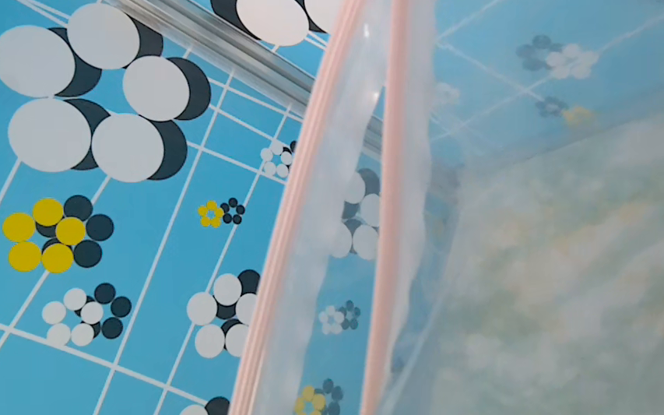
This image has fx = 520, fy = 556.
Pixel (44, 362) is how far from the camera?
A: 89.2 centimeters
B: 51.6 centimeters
B
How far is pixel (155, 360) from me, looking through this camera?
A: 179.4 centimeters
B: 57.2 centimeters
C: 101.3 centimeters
B
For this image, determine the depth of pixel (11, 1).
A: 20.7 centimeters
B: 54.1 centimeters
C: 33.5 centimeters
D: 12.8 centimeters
B
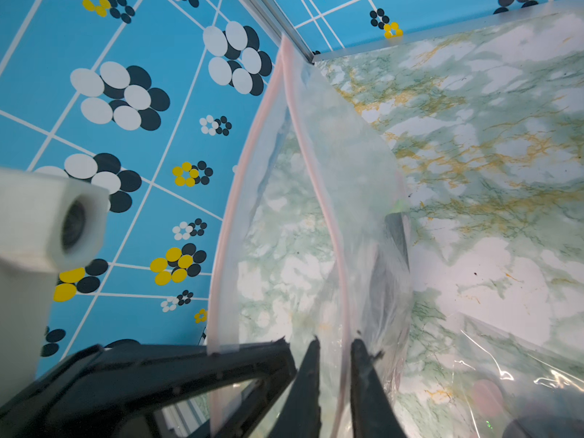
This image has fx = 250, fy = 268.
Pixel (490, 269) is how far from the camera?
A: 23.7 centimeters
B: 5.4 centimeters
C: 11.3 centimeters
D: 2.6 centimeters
A
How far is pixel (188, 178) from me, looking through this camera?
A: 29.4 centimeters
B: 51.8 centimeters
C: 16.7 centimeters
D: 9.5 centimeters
B
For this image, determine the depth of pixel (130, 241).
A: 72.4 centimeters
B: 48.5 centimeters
B
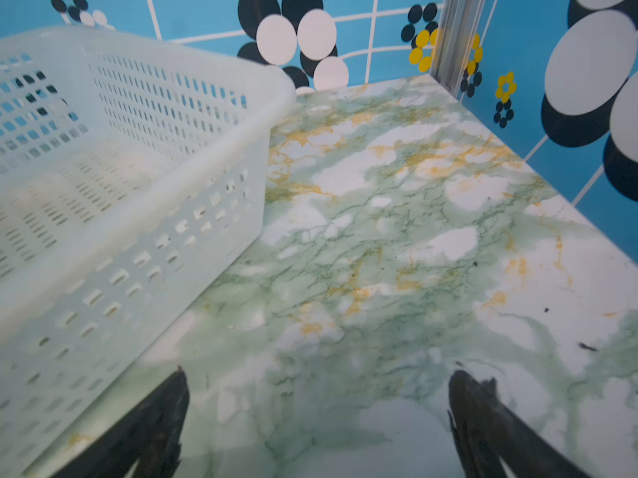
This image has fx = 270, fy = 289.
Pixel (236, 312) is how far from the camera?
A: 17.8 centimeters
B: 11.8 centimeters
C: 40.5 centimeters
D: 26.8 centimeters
A
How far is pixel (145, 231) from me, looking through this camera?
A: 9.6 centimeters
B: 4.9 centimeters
A
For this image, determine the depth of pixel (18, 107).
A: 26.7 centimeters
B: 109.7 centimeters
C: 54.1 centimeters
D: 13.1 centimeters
A
